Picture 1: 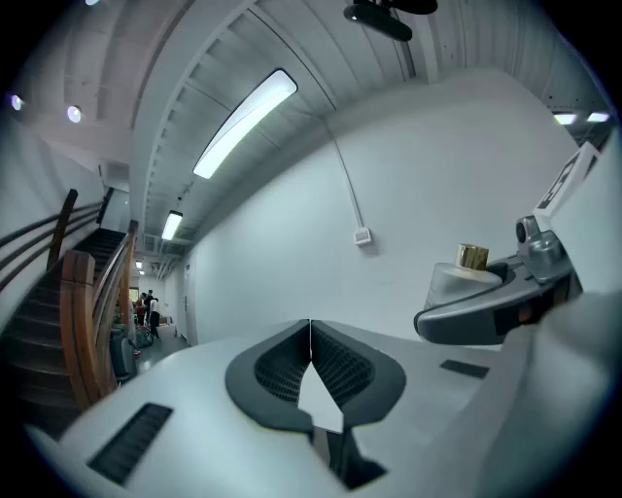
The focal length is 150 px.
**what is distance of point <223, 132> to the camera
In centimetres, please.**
Approximately 84 cm.

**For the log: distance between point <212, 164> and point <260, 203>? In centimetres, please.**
My estimate is 60 cm.

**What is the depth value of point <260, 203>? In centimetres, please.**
It's 143 cm away.

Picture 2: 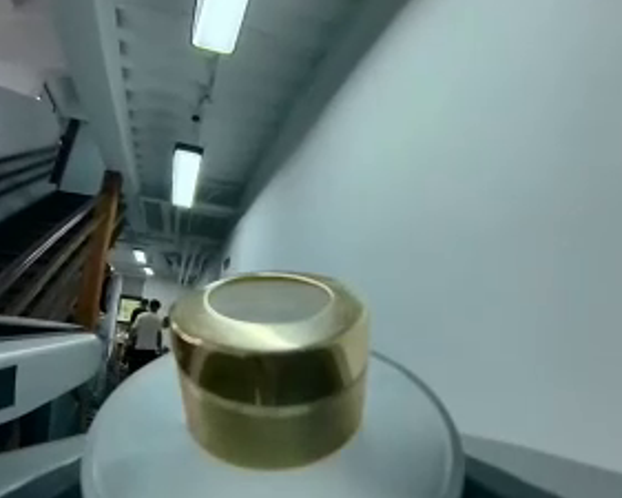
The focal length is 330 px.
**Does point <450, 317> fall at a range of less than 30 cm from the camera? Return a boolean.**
False

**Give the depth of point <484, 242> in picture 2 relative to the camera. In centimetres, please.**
I'd estimate 62 cm.

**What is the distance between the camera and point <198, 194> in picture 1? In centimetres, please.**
The depth is 183 cm.

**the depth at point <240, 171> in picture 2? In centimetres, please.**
319 cm or so.

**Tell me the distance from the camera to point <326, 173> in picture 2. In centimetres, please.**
Roughly 144 cm.

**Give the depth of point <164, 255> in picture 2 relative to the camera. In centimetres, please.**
Around 455 cm.

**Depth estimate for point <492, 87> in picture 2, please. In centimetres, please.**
Close to 64 cm.

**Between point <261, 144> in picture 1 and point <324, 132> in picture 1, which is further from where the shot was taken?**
Point <261, 144> in picture 1 sits farther back.

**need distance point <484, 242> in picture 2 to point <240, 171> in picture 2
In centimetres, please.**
I get 286 cm.

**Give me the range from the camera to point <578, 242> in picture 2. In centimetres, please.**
It's 44 cm away.

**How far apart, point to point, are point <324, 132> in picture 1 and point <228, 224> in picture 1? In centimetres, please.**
That's roughly 157 cm.

